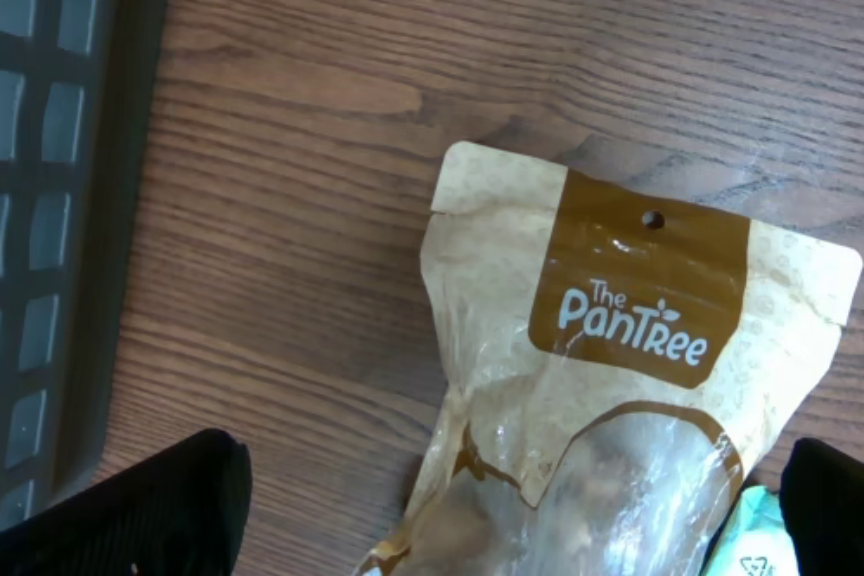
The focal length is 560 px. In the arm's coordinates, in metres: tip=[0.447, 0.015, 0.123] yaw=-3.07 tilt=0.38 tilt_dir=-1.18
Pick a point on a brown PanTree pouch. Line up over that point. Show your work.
Brown PanTree pouch: at (639, 313)
Where the gripper would land: (540, 347)
Error right in the picture ≈ 0.032 m
Error up in the picture ≈ 0.011 m
Picture right, in the arm's axes = (cos(yaw), sin(yaw)) = (cos(-3.07), sin(-3.07)) = (-0.997, -0.072)
Picture up, in the arm's axes = (-sin(yaw), cos(yaw)) = (0.072, -0.997)
Move = error right × picture right + error up × picture up = 0.032 × (-0.997, -0.072) + 0.011 × (0.072, -0.997) = (-0.031, -0.013) m
New position = tip + move = (0.447, 0.015) + (-0.031, -0.013) = (0.416, 0.002) m
Length of the move = √((-0.031)² + (-0.013)²) = 0.034 m
Lined up already (within 0.02 m)? 0.034 ≥ 0.02, so no
